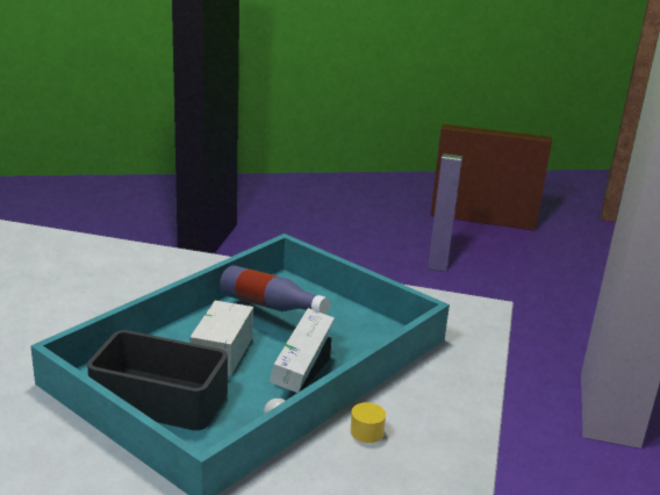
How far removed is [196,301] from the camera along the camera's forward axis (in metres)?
1.656

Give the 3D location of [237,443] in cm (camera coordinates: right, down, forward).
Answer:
(-12.8, 27.2, 122.6)

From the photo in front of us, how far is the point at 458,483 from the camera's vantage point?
1.284m

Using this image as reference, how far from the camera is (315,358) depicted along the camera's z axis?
4.751ft

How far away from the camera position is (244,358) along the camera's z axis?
153.1 cm

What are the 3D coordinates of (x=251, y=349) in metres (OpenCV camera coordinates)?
(-0.138, 0.179, 1.559)

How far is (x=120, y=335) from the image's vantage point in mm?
1444

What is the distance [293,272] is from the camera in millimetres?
1818

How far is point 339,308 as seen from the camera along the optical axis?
1704 millimetres

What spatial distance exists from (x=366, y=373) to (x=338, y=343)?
6.21 inches

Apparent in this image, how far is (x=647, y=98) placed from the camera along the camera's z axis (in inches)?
107.42

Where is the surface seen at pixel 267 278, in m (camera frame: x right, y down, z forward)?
(-0.112, 0.056, 1.598)

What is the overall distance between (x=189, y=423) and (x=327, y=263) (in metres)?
0.512

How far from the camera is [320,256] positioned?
5.751 feet

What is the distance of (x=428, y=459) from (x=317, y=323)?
30.3 cm

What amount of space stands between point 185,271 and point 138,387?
49.7 centimetres

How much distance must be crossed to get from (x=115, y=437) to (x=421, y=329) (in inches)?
21.64

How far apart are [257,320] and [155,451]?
1.459ft
